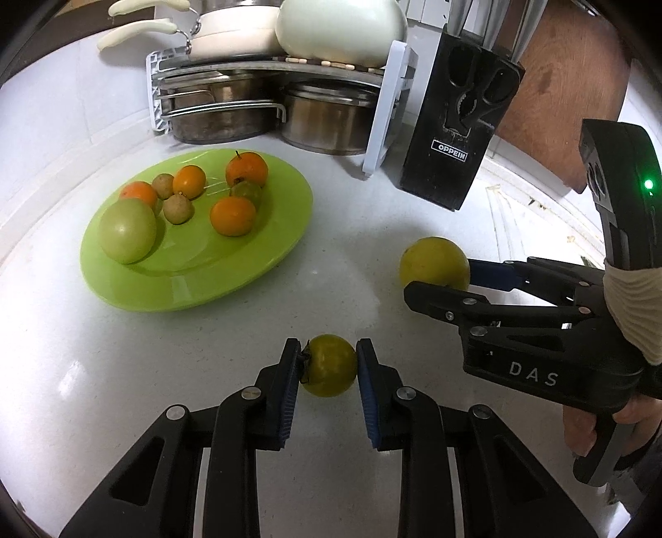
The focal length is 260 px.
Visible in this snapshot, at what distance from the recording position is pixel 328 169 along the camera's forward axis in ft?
0.955

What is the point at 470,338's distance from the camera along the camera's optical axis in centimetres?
8.5

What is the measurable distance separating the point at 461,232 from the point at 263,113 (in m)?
0.322

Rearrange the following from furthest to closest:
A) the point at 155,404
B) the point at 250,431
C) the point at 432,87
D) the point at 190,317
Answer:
the point at 432,87
the point at 190,317
the point at 155,404
the point at 250,431

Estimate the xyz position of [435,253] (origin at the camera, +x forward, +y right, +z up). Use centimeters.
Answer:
(14.8, 6.7, 1.6)

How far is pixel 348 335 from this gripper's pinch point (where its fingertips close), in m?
0.030

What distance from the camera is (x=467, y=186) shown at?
24.9 centimetres

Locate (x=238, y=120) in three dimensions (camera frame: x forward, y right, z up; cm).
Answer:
(29.7, -12.8, 22.9)

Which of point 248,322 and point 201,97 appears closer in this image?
point 248,322

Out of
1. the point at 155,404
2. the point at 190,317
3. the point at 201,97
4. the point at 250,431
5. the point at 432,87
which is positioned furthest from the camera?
the point at 201,97

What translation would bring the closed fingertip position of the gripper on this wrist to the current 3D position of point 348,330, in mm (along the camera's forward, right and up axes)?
(29, 13, 2)

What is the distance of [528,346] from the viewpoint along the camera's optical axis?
6.8 cm

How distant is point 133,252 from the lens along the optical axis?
0.143 metres

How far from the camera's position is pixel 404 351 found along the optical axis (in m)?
0.154

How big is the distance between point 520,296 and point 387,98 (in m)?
0.236

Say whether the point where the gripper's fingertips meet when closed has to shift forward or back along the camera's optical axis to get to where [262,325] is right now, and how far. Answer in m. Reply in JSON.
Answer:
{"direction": "forward", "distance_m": 0.022}

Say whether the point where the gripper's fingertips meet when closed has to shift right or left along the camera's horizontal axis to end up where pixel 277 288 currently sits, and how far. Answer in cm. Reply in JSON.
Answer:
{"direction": "left", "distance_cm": 3.5}

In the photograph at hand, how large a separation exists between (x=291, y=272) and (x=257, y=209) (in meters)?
0.072

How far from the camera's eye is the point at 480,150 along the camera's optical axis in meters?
0.217

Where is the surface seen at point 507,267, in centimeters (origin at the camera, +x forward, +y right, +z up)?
(14.1, 12.2, 0.8)

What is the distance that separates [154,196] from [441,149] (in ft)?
0.961

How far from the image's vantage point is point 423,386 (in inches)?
5.53

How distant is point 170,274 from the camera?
6.11 inches

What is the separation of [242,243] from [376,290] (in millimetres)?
107

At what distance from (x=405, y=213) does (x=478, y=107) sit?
14.4 cm

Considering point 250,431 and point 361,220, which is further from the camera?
point 361,220

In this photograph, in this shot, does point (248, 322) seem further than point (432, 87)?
No
